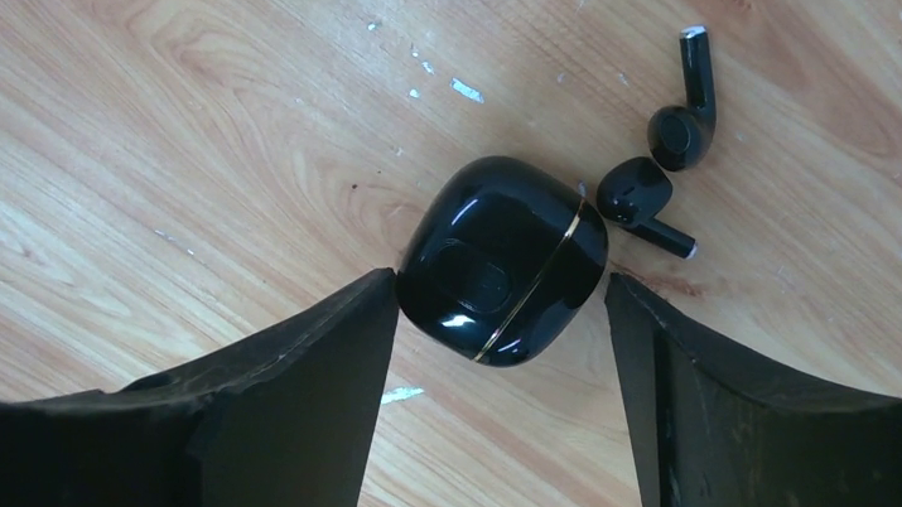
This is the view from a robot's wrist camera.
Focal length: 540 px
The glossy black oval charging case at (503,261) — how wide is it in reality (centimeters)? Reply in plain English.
Measured across, the glossy black oval charging case at (503,261) comes to 4.3 cm.
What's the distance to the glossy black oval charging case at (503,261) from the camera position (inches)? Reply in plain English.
The glossy black oval charging case at (503,261) sits 5.0 in from the camera.
